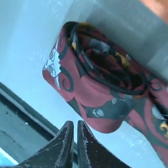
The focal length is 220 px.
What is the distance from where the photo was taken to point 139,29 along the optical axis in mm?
203

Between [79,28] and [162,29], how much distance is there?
7.2cm

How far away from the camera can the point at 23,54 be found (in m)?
0.284

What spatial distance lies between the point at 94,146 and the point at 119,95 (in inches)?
2.99

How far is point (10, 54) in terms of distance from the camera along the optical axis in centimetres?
29.5

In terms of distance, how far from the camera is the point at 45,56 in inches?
10.57

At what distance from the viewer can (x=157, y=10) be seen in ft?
0.472

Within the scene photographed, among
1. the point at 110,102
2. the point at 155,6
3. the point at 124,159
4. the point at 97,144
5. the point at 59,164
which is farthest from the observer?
the point at 124,159

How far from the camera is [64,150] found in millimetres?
92

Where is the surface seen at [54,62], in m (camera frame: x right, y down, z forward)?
(-0.026, -0.019, 0.200)

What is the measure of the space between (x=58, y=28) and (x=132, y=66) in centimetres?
9.2

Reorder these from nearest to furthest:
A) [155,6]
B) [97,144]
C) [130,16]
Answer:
[97,144] → [155,6] → [130,16]

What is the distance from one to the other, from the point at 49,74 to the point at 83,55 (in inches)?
1.84

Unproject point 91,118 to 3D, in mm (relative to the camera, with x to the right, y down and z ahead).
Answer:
(6, 30, 189)

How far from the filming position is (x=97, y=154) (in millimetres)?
88

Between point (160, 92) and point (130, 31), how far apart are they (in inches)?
2.55

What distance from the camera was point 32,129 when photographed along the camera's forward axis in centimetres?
35.2

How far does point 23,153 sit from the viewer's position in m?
0.391

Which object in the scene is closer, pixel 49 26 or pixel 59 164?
pixel 59 164

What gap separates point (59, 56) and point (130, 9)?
7.6 cm

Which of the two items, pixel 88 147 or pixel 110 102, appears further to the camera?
pixel 110 102

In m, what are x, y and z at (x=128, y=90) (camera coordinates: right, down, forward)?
(0.035, 0.005, 0.172)

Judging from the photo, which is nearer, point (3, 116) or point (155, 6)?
point (155, 6)
